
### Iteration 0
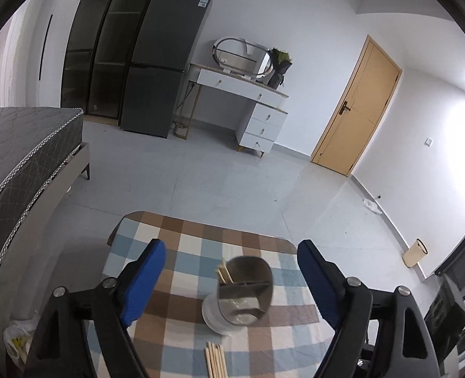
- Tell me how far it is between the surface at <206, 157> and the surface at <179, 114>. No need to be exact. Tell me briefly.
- 0.7 m
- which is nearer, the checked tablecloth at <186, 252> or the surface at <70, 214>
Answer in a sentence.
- It's the checked tablecloth at <186, 252>.
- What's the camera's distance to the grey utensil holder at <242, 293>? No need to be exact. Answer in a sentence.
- I'd estimate 0.3 m.

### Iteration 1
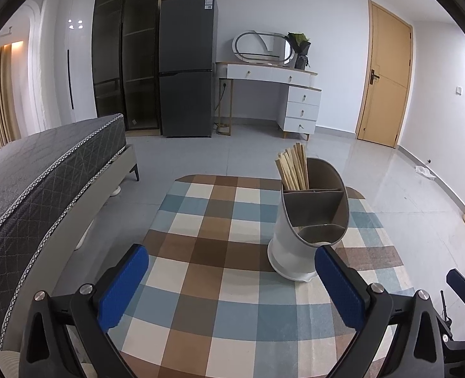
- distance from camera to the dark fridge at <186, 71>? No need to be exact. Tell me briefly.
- Approximately 1.4 m.
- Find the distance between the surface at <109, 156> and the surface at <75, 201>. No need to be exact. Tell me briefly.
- Close to 0.3 m.
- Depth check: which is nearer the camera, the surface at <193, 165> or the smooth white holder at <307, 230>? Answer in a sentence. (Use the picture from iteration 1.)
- The smooth white holder at <307, 230> is in front.
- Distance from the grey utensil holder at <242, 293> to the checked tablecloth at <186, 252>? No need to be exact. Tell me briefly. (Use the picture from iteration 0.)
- Looks like 0.2 m.
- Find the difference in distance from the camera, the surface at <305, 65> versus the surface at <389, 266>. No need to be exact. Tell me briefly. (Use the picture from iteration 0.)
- by 0.5 m
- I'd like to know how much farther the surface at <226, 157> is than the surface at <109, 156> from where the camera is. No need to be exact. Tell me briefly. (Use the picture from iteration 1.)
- Roughly 0.6 m.
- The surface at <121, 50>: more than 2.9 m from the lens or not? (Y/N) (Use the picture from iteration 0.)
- N
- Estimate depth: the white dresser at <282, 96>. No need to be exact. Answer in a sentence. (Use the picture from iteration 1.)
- That's 1.9 m.
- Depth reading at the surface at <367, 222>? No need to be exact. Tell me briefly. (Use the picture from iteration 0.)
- Around 1.9 m.
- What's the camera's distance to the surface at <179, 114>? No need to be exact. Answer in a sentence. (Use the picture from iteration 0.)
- The camera is 2.0 m from the surface at <179, 114>.
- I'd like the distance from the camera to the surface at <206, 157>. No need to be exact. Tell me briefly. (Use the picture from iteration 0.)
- 1.7 m.
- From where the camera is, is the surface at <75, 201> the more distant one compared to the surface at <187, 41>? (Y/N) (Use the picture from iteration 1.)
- N
